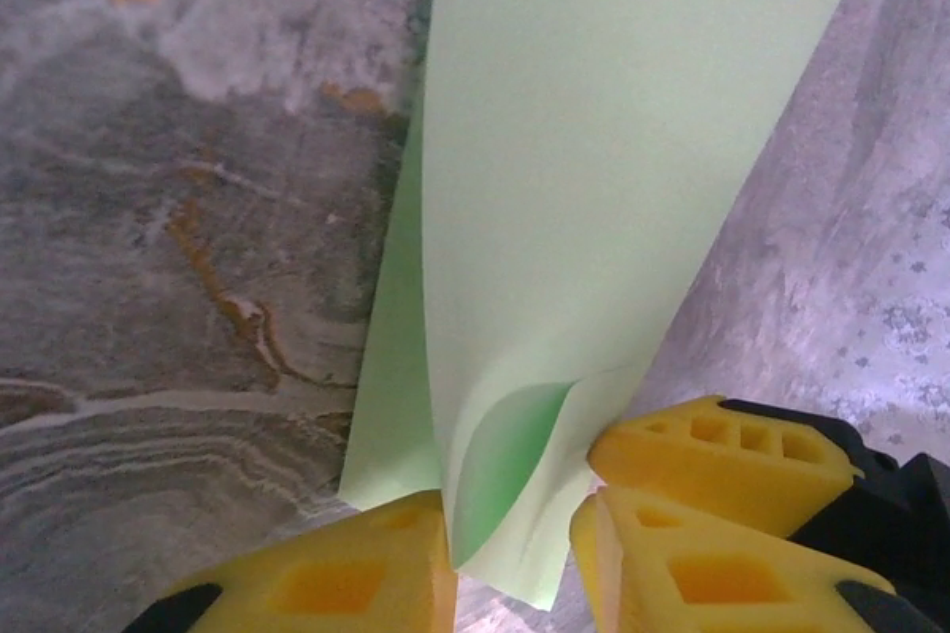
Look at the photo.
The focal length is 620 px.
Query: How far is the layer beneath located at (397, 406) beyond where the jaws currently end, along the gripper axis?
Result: about 0.7 cm
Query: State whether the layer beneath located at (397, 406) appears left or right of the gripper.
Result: left
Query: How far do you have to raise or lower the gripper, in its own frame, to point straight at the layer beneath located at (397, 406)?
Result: 1.6 cm up
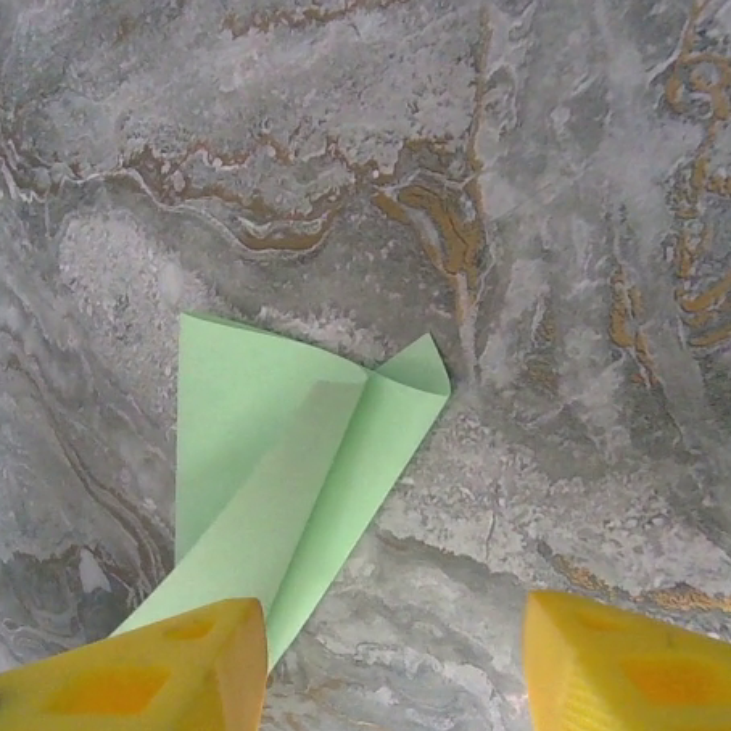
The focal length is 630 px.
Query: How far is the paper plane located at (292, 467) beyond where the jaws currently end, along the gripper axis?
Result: about 7.1 cm
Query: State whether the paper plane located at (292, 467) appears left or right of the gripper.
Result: left
